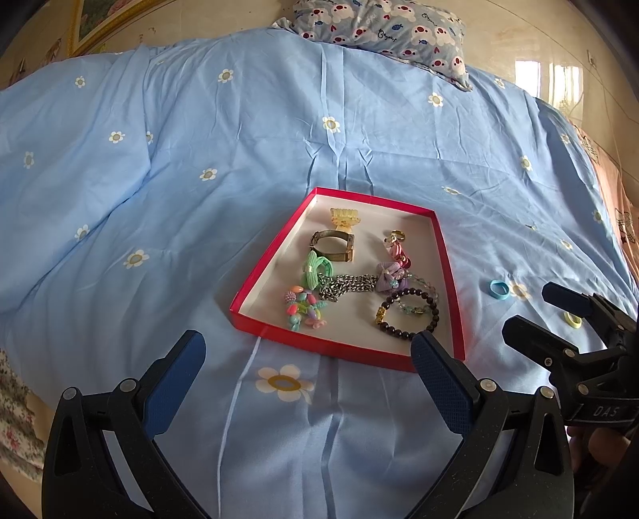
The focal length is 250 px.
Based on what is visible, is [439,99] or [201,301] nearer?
[201,301]

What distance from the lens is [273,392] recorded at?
0.16m

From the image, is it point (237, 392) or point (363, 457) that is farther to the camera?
point (237, 392)

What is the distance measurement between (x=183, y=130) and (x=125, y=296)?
0.53 meters

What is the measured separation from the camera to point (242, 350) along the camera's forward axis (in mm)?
202

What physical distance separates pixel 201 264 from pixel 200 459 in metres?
0.25

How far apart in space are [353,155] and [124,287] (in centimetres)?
54.1

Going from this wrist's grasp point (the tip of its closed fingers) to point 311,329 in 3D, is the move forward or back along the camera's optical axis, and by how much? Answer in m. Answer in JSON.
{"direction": "forward", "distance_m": 0.095}

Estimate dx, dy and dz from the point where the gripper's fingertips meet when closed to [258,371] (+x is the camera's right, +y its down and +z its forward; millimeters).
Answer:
(-41, 54, 54)

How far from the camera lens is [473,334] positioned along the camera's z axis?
203 mm

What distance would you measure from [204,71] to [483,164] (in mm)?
812

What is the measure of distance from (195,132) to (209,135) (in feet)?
0.16

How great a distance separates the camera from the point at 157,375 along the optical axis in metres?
0.07

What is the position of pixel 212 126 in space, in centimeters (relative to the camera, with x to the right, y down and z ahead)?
(-25.7, -36.6, 55.4)

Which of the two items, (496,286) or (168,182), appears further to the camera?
(168,182)

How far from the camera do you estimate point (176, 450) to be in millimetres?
117

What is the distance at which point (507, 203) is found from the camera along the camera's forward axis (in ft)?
1.47

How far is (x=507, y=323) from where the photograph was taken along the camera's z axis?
10.7 cm

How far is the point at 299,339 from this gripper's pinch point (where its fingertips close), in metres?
0.07

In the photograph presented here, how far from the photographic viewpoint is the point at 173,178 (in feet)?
1.84

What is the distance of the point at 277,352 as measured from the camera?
0.20 meters

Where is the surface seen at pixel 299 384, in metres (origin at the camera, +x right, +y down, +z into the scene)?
(-0.007, 0.097, 0.180)

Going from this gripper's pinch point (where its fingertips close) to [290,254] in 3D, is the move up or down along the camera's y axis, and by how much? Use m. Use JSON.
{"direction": "up", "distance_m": 0.045}

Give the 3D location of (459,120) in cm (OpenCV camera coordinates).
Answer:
(41.8, -39.6, 50.4)

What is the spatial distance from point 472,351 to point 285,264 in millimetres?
230

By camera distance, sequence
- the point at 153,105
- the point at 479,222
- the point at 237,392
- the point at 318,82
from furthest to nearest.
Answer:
1. the point at 153,105
2. the point at 318,82
3. the point at 479,222
4. the point at 237,392

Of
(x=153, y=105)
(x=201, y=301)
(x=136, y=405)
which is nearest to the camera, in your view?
(x=136, y=405)
